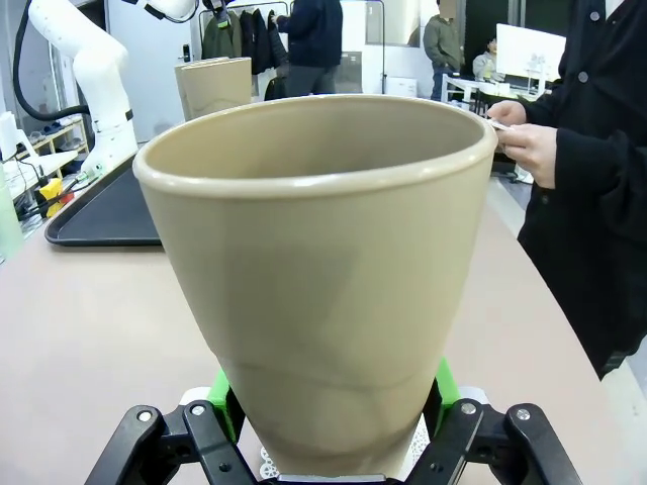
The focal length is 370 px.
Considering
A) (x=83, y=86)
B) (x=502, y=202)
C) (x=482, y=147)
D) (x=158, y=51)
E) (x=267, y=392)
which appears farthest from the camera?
(x=158, y=51)

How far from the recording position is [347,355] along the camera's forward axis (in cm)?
7.3

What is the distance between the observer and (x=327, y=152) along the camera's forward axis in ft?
0.380

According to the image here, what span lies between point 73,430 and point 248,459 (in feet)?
0.378

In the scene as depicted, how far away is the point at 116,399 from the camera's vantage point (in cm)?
19.4

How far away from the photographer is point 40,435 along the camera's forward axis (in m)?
0.161

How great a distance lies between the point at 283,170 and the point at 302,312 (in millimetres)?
65

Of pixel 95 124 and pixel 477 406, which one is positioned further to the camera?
pixel 95 124

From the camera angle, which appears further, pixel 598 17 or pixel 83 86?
pixel 83 86

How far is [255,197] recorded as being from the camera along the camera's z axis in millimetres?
54

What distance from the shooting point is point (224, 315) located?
71 millimetres

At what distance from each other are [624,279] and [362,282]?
483 millimetres

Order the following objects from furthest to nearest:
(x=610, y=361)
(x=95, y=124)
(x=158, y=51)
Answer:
(x=158, y=51) → (x=95, y=124) → (x=610, y=361)

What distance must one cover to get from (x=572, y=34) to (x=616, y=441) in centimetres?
54.2

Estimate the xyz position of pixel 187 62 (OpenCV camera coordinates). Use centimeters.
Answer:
(-151.9, -214.1, 344.2)

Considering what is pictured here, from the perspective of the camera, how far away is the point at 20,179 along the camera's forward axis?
2.788 feet

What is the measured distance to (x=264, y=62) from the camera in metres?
3.429

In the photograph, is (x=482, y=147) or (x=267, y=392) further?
(x=267, y=392)

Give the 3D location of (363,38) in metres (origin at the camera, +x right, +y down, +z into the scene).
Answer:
(0.420, -2.427, 3.574)

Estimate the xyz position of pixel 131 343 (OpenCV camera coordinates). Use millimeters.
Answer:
(-140, 62, 235)

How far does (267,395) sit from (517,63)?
123.27 inches

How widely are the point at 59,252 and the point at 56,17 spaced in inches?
27.47

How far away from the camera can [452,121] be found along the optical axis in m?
0.088
